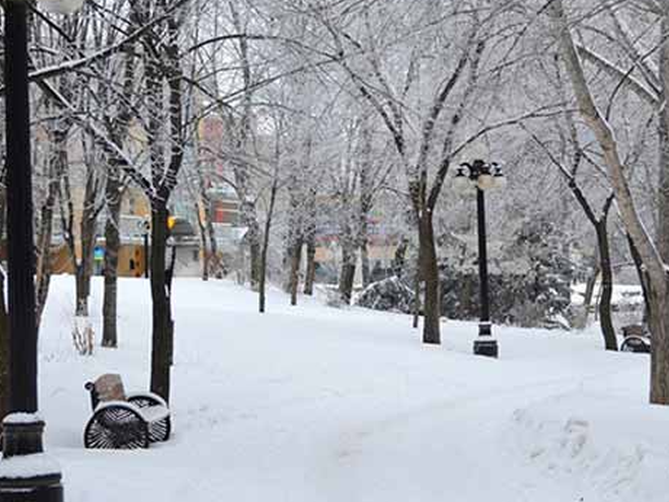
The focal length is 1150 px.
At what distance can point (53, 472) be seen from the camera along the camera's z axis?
7558 mm

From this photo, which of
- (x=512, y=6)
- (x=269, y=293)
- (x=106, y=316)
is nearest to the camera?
(x=512, y=6)

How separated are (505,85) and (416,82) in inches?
270

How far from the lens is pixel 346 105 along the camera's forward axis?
2885cm

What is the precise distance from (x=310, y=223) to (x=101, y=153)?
27.0m

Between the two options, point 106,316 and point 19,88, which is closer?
point 19,88

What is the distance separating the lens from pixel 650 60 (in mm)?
19323

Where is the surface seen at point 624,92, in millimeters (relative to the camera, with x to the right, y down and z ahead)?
(6656, -3636, 25970)

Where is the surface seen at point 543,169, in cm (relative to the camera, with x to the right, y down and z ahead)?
(571, -223, 3126)

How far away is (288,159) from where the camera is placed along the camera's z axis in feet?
118

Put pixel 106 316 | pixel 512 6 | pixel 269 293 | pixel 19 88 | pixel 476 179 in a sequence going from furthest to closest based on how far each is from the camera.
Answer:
pixel 269 293
pixel 476 179
pixel 106 316
pixel 512 6
pixel 19 88

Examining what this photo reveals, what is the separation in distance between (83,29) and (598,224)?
1665 centimetres

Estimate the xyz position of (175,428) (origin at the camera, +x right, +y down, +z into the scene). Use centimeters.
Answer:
(-191, 213, 1422)

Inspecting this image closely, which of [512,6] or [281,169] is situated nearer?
[512,6]

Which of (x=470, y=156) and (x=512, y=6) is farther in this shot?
(x=470, y=156)

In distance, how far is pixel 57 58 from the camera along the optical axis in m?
13.8

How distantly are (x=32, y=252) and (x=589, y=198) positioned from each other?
1096 inches

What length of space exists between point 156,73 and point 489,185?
1250 cm

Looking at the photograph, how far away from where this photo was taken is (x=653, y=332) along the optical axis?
48.1 ft

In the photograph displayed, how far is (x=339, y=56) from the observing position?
13.4m

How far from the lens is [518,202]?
3556 cm

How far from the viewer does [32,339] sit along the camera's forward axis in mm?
7673

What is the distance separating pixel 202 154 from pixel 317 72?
118 inches
